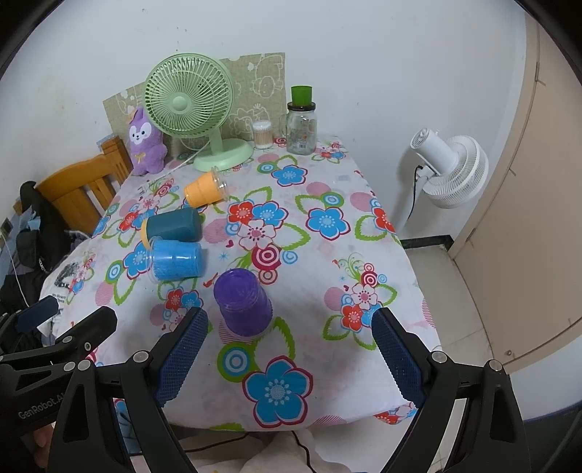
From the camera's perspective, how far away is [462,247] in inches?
42.84

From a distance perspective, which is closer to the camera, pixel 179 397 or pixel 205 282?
pixel 179 397

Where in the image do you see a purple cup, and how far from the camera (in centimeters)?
(242, 302), 23.1 centimeters

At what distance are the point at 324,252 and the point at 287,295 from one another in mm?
97

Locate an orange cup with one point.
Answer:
(204, 189)

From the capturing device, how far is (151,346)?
0.875 ft

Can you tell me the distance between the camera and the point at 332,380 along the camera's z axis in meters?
0.241

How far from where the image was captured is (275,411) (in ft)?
0.717

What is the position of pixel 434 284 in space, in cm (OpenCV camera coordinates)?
(85.0, 21.0, 110.5)

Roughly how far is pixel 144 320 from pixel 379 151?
85.8cm

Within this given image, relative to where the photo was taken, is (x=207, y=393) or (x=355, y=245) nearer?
(x=207, y=393)

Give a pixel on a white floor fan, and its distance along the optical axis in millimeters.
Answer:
[449,166], 548 millimeters

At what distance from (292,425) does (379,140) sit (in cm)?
83.6

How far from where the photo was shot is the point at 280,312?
30.4 cm

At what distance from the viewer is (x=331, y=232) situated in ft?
1.289

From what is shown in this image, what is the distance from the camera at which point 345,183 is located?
0.485 meters

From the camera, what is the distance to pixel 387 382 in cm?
23.1

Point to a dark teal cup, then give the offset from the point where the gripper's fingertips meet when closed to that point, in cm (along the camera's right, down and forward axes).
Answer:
(172, 226), offset (-20.4, -7.6, 22.4)

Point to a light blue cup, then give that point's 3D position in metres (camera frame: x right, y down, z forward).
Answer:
(174, 259), at (-0.169, 0.016, 0.301)

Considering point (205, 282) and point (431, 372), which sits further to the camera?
point (205, 282)

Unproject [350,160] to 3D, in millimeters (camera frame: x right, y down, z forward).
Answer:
(164, -238, 554)

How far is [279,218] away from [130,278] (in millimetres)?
314
